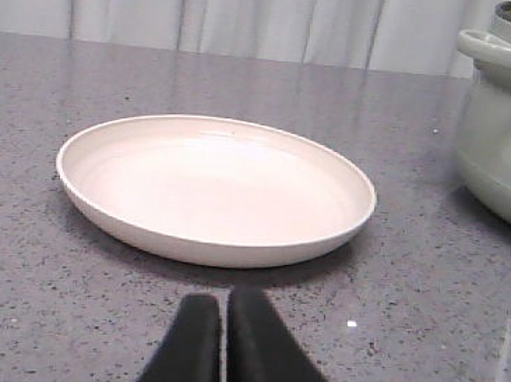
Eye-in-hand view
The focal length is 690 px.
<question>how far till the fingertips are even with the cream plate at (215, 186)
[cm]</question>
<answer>roughly 32.3 centimetres</answer>
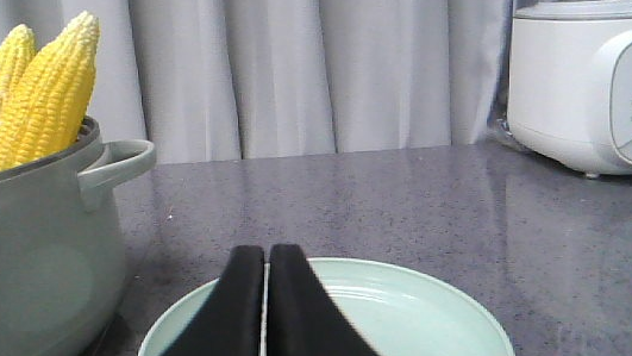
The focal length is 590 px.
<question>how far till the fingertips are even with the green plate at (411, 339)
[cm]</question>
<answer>roughly 18.3 centimetres</answer>
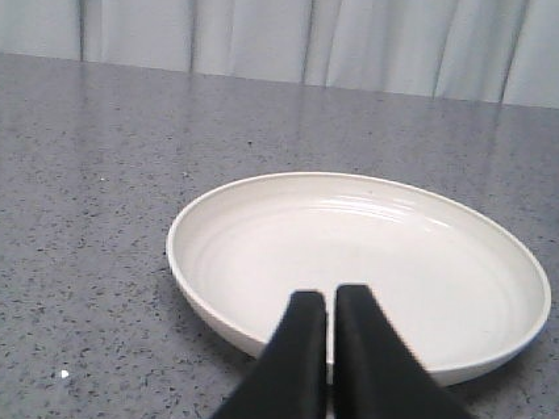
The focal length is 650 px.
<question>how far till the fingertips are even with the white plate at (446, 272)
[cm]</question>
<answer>roughly 22.3 centimetres</answer>
